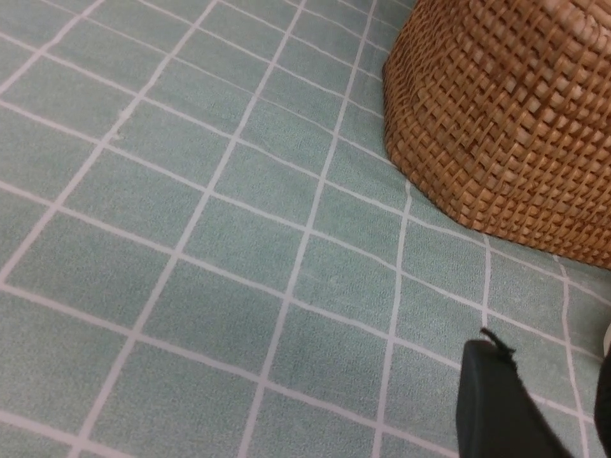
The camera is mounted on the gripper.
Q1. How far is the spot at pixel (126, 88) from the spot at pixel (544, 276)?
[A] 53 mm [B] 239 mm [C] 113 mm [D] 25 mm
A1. [B] 239 mm

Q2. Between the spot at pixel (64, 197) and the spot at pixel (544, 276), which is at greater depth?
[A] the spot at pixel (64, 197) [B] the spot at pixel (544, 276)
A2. [B] the spot at pixel (544, 276)

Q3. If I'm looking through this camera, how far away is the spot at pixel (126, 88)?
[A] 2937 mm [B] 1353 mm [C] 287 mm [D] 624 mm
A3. [C] 287 mm

